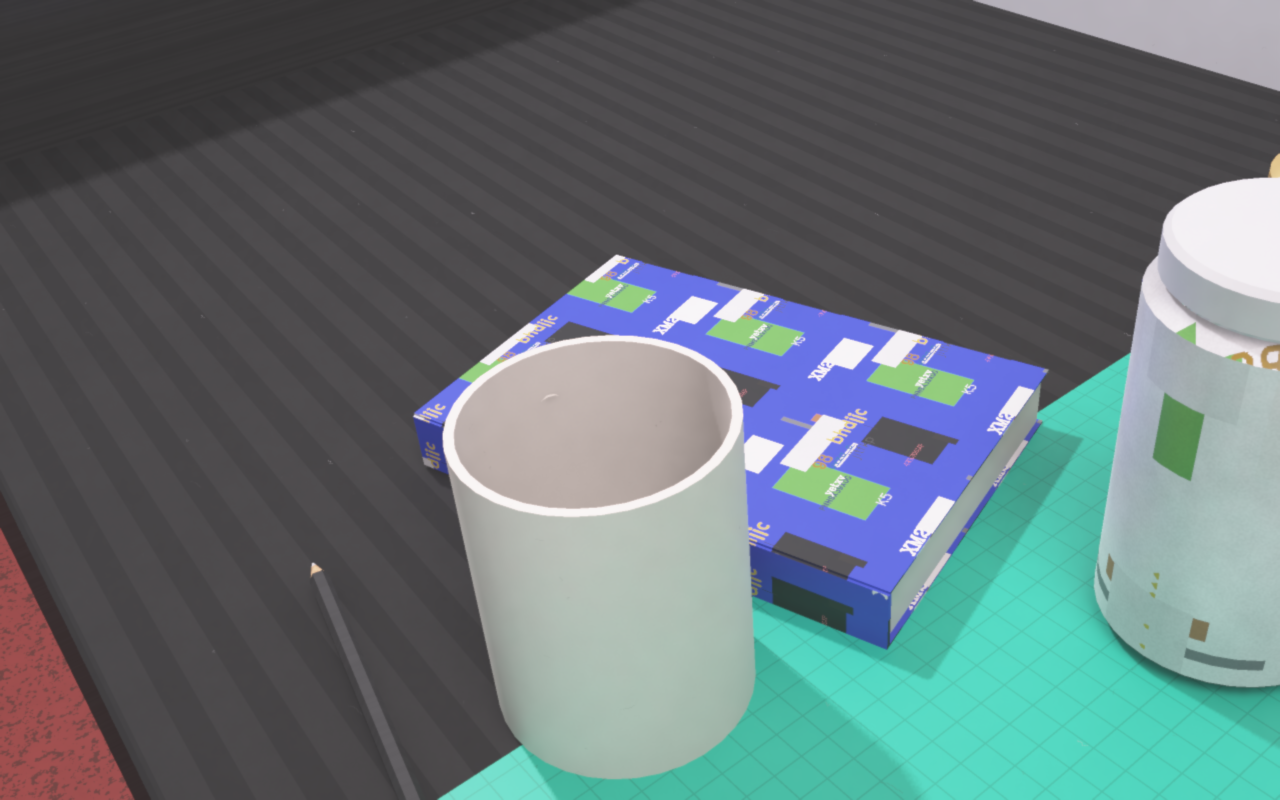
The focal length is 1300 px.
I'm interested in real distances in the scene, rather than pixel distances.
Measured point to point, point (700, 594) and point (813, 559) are 7.8 cm apart.
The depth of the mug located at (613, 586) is 35.3 cm.
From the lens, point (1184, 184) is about 68.0 cm away.
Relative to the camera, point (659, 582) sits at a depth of 35.6 cm.
